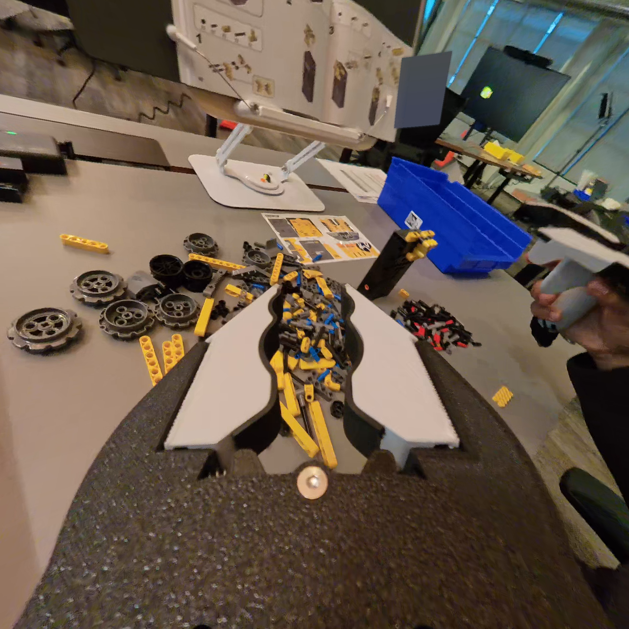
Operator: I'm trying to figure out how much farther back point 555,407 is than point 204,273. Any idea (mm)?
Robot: ~87 millimeters.
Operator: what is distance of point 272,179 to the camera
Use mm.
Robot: ~512 millimeters.
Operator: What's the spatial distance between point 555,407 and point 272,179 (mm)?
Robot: ~596 millimeters.
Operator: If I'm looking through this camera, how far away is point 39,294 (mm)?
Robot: ~223 millimeters.
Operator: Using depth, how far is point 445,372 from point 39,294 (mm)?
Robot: ~309 millimeters.
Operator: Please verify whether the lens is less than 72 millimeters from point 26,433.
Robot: Nope.
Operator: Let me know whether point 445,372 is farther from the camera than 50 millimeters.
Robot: Yep.
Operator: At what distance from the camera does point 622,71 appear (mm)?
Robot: ~4623 millimeters.
